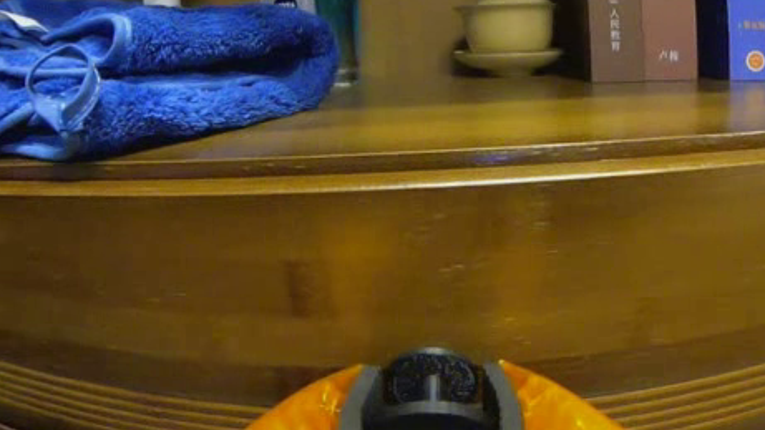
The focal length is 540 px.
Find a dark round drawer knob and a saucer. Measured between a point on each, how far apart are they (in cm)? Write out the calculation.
Dark round drawer knob: pixel (432, 424), depth ~ 10.4 cm
Saucer: pixel (508, 63), depth ~ 39.4 cm
Difference across the image ~ 14.9 cm
Depth difference = 39.4 - 10.4 = 29.0 cm
Distance = sqrt(difference across the image**2 + depth difference**2) = sqrt(14.9**2 + 29.0**2) = 32.6 cm
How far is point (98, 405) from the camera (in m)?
0.142
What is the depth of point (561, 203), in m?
0.141
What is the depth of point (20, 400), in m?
0.140
